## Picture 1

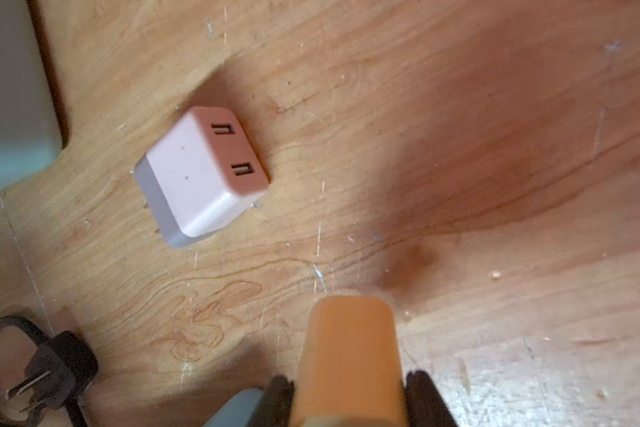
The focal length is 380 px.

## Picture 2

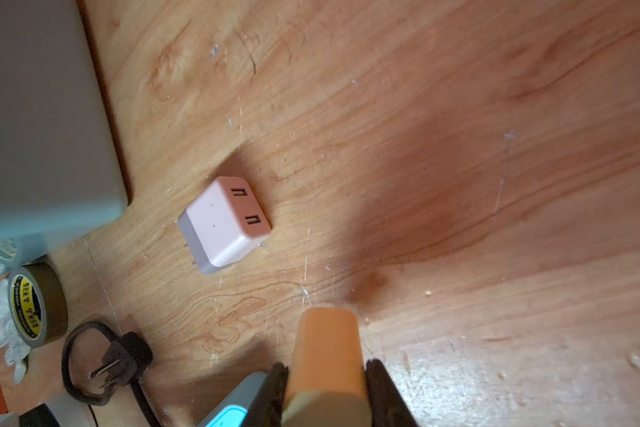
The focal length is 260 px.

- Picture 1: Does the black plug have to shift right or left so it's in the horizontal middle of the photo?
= right
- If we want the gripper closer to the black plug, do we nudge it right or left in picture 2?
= left
